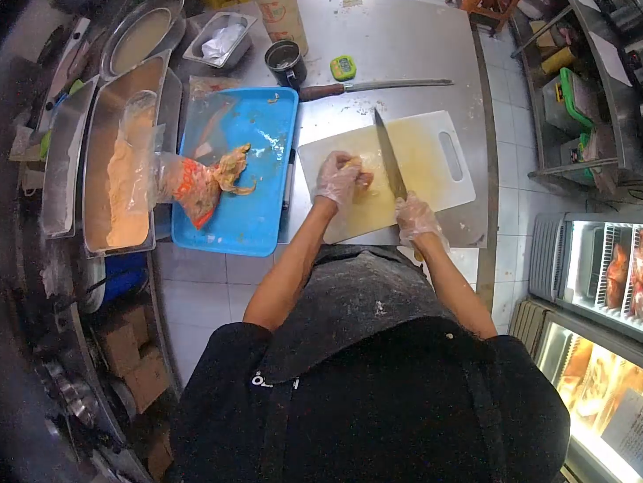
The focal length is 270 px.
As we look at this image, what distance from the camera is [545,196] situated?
115.1cm

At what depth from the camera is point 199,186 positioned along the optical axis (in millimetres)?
560

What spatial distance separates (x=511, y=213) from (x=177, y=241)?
1.664 meters

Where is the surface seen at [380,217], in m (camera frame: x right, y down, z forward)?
(0.135, -0.055, 0.605)

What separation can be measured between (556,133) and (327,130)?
1452 millimetres

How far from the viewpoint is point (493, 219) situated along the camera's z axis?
132.3 centimetres

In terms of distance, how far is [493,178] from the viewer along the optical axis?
1.279 m

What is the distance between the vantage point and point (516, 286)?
132.5 centimetres

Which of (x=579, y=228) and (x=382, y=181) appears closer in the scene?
(x=382, y=181)

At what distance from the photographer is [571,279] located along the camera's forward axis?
38.27 inches

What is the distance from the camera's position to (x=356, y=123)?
619 mm

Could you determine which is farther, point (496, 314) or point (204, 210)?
point (496, 314)

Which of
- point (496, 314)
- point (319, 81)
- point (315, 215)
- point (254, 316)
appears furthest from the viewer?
point (496, 314)

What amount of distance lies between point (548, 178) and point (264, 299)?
1.617 meters

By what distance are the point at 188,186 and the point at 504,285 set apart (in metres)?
1.679

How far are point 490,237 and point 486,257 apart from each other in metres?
0.124

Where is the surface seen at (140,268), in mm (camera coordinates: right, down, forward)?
(-1055, 142, 1298)

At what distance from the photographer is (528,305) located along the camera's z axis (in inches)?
48.43

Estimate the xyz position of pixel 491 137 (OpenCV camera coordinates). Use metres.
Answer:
(0.962, -0.625, 1.255)

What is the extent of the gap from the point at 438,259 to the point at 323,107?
45.1 centimetres

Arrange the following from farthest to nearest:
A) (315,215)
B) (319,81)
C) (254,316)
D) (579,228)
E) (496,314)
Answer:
(496,314)
(579,228)
(319,81)
(315,215)
(254,316)

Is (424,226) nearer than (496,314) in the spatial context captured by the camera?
Yes

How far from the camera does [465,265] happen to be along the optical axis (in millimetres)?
1389
